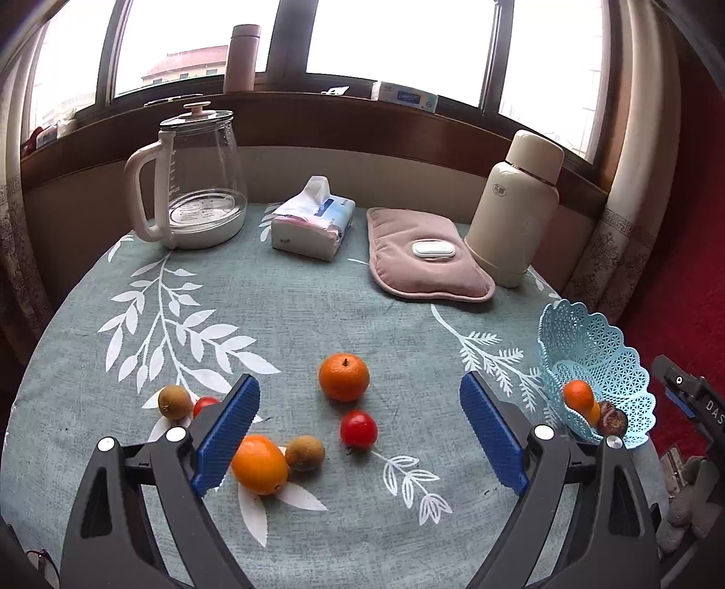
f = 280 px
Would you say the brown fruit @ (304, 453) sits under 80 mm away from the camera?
no

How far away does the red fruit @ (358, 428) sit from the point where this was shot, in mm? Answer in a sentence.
Its depth is about 177 mm.

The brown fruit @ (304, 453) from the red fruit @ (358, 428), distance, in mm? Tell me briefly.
41 mm or so.

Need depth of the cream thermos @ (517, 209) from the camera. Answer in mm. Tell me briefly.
Approximately 339 mm.

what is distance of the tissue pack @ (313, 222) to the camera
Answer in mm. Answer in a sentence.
I'd estimate 345 mm.

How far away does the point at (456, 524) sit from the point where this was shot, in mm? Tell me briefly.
Roughly 142 mm.

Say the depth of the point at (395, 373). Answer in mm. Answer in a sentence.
It's 246 mm away.

